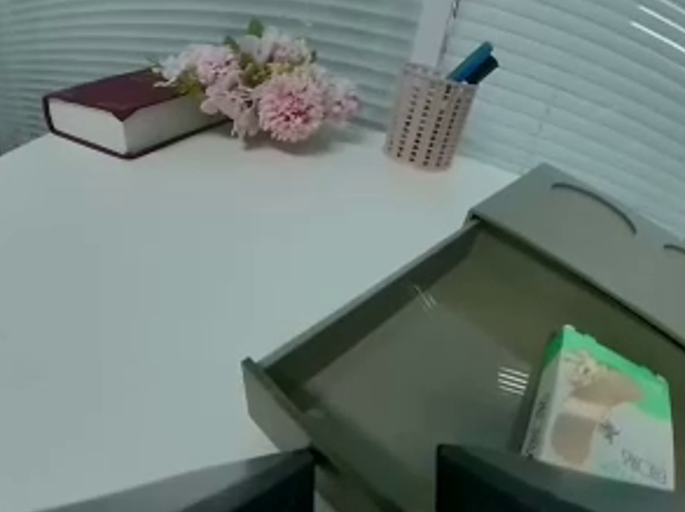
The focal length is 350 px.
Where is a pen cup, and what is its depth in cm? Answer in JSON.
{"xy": [433, 120], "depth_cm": 33.3}
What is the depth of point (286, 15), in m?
0.392
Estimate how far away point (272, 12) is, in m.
0.392
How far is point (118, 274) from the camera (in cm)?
18.2
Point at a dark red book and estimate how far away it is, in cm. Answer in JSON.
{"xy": [129, 111], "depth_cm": 25.4}
